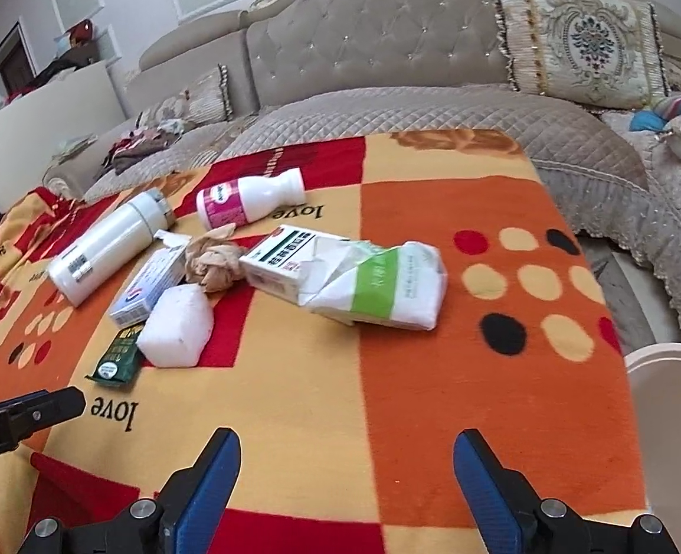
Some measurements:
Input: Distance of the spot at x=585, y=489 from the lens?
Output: approximately 11.9 centimeters
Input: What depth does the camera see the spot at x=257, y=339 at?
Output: approximately 24.0 centimeters
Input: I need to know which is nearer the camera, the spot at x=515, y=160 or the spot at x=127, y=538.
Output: the spot at x=127, y=538
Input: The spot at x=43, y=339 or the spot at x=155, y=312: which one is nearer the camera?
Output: the spot at x=155, y=312
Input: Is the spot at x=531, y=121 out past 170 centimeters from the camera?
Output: no
